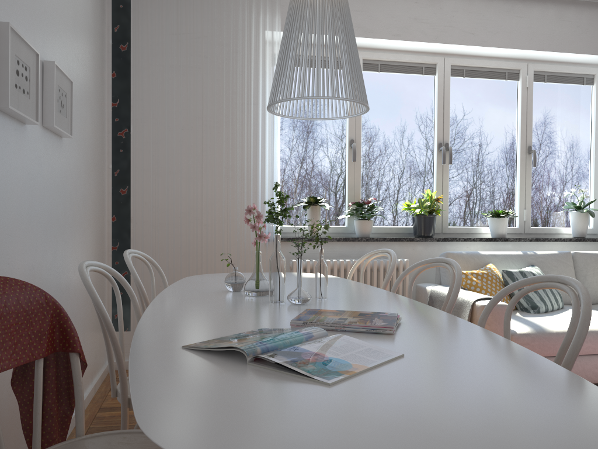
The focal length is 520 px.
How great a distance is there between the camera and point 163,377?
93 centimetres

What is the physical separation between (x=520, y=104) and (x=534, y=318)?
6.75 feet

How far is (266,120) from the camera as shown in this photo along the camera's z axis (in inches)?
147

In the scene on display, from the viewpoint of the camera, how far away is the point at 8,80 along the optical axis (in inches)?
65.3

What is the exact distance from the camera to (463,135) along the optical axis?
14.3ft

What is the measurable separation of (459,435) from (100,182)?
312 cm

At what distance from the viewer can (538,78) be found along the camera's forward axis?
4.46 meters

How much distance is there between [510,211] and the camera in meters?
4.30

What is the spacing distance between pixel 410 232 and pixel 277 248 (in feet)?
8.73

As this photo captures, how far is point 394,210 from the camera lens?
426 cm

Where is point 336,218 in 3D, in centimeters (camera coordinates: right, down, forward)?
(30, -12, 418)

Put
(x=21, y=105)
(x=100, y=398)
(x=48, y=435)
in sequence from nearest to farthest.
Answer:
(x=48, y=435)
(x=21, y=105)
(x=100, y=398)

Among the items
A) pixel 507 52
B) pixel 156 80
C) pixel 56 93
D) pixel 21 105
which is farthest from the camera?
pixel 507 52

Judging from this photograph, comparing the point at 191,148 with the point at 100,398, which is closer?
the point at 100,398

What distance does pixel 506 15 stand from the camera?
13.5ft

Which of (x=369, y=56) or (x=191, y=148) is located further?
(x=369, y=56)

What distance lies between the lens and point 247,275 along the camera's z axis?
2.67 metres

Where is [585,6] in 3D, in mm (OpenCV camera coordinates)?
(2352, -1861, 4252)

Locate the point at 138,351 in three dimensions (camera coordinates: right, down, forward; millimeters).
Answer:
(-344, 252, 1112)

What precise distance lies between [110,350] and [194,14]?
2.76m

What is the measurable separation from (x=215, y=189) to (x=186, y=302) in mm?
1997

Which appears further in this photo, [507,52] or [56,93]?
[507,52]

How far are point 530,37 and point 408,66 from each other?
3.25 feet
